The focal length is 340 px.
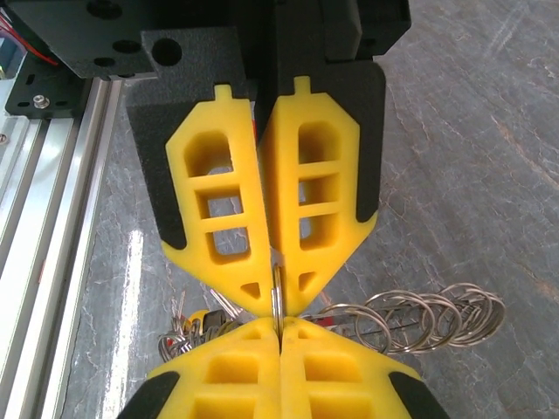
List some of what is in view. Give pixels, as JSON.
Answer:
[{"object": "keyring", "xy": [276, 297]}]

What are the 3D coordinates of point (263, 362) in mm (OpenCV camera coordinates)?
(-4, 31, 68)

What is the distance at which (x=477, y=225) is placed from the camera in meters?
0.294

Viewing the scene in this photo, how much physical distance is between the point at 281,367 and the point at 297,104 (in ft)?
0.184

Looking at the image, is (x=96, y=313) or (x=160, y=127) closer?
(x=160, y=127)

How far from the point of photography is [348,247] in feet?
0.303

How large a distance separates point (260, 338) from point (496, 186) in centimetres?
31.5

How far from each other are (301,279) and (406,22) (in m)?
0.081

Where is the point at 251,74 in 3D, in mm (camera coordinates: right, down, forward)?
(-9, -38, 98)

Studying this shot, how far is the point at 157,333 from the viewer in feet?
0.789

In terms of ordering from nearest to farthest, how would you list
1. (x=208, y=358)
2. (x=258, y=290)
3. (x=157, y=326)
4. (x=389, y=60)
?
1. (x=208, y=358)
2. (x=258, y=290)
3. (x=157, y=326)
4. (x=389, y=60)

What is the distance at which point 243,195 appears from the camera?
82 mm

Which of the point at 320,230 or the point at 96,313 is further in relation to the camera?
the point at 96,313

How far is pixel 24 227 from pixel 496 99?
1.559 ft

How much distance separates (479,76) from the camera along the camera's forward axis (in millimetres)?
389

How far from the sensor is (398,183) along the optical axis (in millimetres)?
311

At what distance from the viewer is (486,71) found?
39.4 cm

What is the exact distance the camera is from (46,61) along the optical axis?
0.351 m
